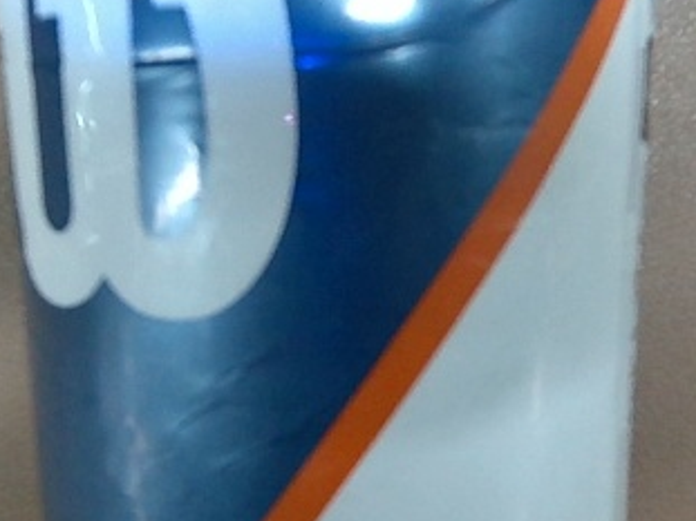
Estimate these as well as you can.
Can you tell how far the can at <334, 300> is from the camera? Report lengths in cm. It's 7.4 cm away.
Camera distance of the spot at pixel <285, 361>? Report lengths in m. Approximately 0.075 m.
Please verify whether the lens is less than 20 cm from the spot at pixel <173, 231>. yes
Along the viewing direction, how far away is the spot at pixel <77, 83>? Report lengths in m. The spot at pixel <77, 83> sits about 0.077 m away.
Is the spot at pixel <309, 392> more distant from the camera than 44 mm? yes
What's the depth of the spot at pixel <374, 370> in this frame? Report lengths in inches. 3.0 in, roughly.
